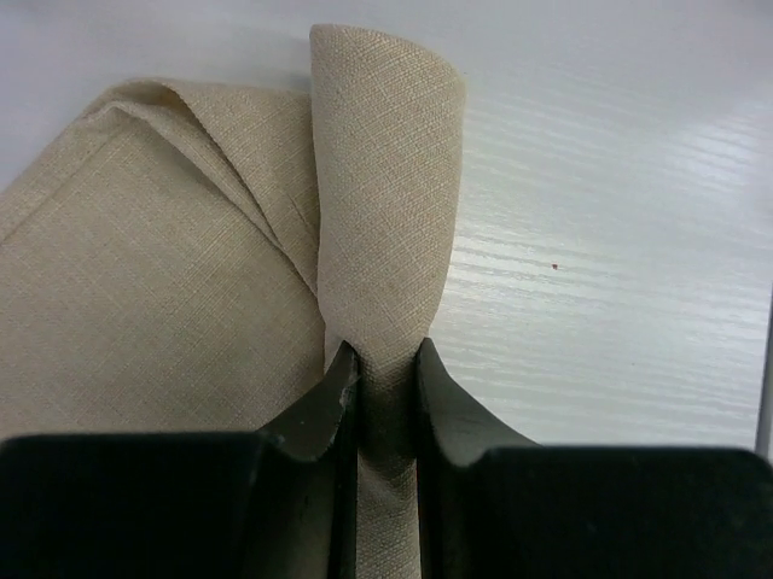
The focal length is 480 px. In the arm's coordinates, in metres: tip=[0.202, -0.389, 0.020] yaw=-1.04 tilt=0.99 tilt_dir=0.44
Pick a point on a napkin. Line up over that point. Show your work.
Napkin: at (157, 302)
Where the gripper would land: (387, 350)
Gap right in the image: about -0.074 m
Gap up in the image: about 0.017 m
Image right, in the arm's axes = (cos(yaw), sin(yaw)) = (cos(-1.04), sin(-1.04)) = (0.506, -0.862)
Image up, in the arm's axes = (-sin(yaw), cos(yaw)) = (0.862, 0.506)
Move = gap right * image right + gap up * image up = -0.074 * (0.506, -0.862) + 0.017 * (0.862, 0.506) = (-0.023, 0.072) m
Target = tip + move = (0.202, -0.389) + (-0.023, 0.072) = (0.179, -0.317) m
Distance to move = sqrt((-0.023)^2 + 0.072^2) = 0.076 m
Lined up before the move (within 0.02 m)? 0.076 >= 0.02, so no
